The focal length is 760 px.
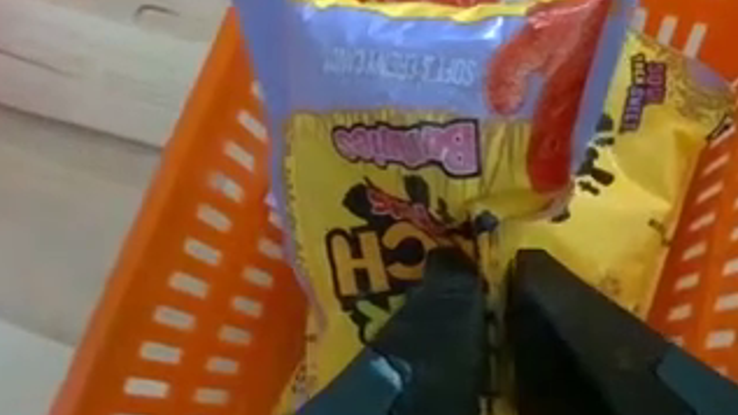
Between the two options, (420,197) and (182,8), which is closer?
(420,197)

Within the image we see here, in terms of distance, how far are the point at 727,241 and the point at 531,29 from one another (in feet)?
0.26

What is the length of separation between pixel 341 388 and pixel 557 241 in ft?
0.32

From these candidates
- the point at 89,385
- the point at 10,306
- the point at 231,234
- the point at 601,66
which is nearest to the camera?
the point at 601,66

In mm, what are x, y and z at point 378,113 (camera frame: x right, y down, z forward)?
(1, -13, 100)

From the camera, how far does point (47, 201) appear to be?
21.4 centimetres

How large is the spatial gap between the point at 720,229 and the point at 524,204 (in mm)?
73

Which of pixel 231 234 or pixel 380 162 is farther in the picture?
pixel 231 234

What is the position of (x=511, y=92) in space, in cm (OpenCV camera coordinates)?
(1.8, -1.4, 9.3)

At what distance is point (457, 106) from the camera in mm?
95

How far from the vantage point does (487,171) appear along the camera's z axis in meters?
0.10

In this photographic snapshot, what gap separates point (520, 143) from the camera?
0.309ft

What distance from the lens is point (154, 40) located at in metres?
0.22

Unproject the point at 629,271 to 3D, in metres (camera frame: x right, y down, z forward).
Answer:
(0.054, 0.013, 0.154)

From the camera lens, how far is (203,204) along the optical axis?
152mm

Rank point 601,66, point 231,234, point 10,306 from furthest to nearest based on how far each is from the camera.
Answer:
point 10,306 → point 231,234 → point 601,66

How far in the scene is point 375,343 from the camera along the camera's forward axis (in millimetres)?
77

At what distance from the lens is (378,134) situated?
0.332 feet

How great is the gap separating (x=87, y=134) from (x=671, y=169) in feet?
0.51

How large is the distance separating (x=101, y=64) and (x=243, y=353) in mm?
102

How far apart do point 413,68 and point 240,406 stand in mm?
103

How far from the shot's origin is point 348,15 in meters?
0.10

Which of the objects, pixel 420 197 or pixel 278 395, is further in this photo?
pixel 278 395
